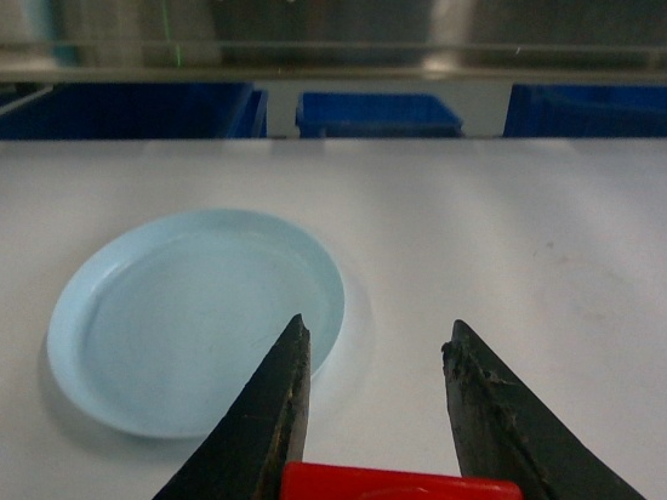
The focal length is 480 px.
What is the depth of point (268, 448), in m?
0.07
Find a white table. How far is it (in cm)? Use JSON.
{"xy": [565, 239], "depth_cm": 41.4}
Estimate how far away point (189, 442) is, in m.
0.23
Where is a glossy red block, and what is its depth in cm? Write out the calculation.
Position in the image: (403, 484)
Opposite edges: (283, 483), (513, 483)
Size in pixels = 513 - 283 = 230 px
Real size ≈ 3.2 cm
Distance = focal length × real size / size in pixels = 480 × 3.2 / 230 = 6.7 cm
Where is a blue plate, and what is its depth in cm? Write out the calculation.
Position in the image: (195, 317)
Opposite edges: (62, 392), (322, 246)
Size in pixels = √((322 - 62)² + (392 - 246)²) = 298 px
Real size ≈ 18.5 cm
Distance = focal length × real size / size in pixels = 480 × 18.5 / 298 = 29.8 cm
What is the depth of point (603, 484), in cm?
6.1
